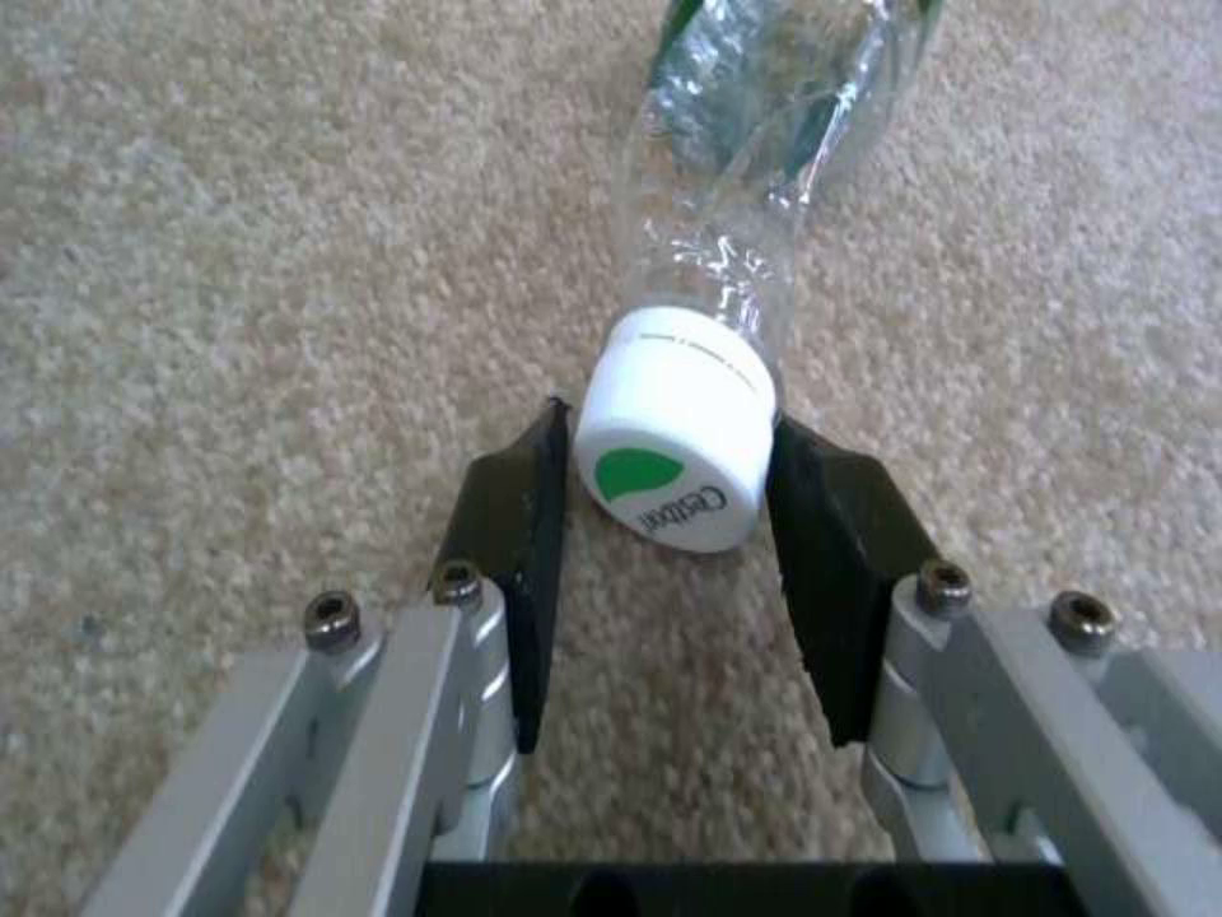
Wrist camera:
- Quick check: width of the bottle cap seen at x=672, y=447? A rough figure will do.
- Close to 3cm.
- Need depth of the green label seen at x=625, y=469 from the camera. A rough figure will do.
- About 10cm from the camera.
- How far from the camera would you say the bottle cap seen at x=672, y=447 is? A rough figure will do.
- Close to 10cm.
